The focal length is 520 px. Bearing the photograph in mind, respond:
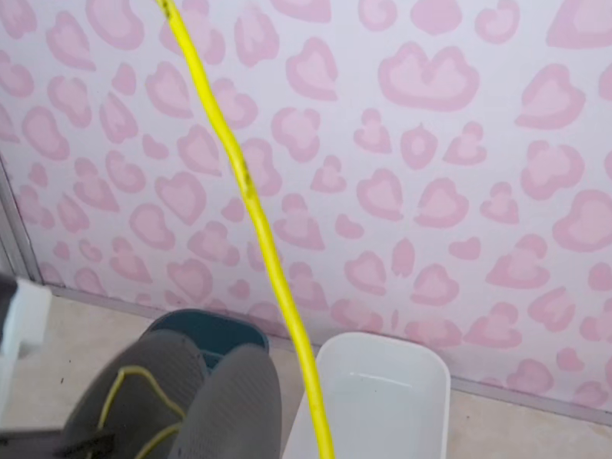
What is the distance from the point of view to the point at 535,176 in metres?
0.546

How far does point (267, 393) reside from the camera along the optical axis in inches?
14.30

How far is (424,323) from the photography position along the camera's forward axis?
0.684 meters

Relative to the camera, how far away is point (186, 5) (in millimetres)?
578

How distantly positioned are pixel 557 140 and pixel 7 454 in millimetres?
519

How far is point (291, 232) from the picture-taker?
0.678 meters

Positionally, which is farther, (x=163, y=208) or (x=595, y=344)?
(x=163, y=208)

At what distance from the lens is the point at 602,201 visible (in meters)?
0.536

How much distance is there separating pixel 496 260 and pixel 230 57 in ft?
1.243

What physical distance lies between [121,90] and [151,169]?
0.324ft

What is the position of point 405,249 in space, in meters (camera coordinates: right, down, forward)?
(0.126, 0.025, 0.640)

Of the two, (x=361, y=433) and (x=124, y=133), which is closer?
(x=361, y=433)

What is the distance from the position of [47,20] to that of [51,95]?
90mm

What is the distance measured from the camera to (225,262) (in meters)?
0.737

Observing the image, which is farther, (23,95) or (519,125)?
(23,95)

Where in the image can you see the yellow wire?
(284, 300)

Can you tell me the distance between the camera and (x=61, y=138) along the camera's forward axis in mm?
716

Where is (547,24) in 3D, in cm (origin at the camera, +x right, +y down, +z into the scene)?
(22.6, -17.8, 47.9)
